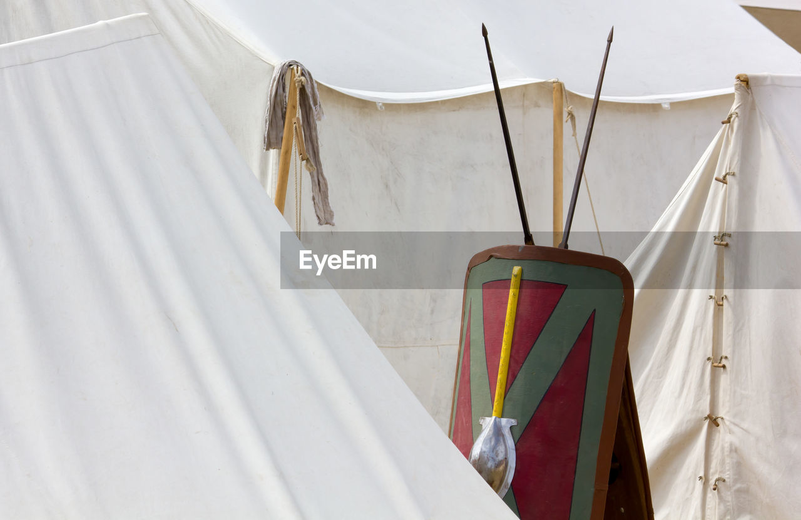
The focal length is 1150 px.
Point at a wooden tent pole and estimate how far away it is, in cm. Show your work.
Position in the image: (558, 161)
Endpoints: (557, 246), (558, 81)
Apparent size = sqrt((558 - 557)^2 + (246 - 81)^2) = 165 px
True size ≈ 56.5 cm
Depth = focal length * true size / apparent size = 1150 * 56.5 / 165 = 393.8 cm
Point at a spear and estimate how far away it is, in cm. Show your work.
Position in the image: (585, 146)
Endpoints: (562, 248), (612, 25)
Apparent size = sqrt((612 - 562)^2 + (248 - 25)^2) = 229 px
True size ≈ 64.5 cm
Depth = focal length * true size / apparent size = 1150 * 64.5 / 229 = 323.9 cm
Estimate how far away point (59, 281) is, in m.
2.456
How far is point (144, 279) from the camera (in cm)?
248.2
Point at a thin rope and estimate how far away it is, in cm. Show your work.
Position in the image: (579, 151)
Endpoints: (560, 82), (603, 253)
Apparent size = sqrt((603 - 560)^2 + (253 - 82)^2) = 176 px
True size ≈ 67.6 cm
Depth = focal length * true size / apparent size = 1150 * 67.6 / 176 = 441.7 cm
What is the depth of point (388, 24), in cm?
494.8
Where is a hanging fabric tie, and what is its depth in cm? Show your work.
Position in the image: (308, 132)
Endpoints: (280, 63), (326, 223)
Apparent size = sqrt((326 - 280)^2 + (223 - 63)^2) = 166 px
True size ≈ 56.4 cm
Depth = focal length * true size / apparent size = 1150 * 56.4 / 166 = 390.7 cm
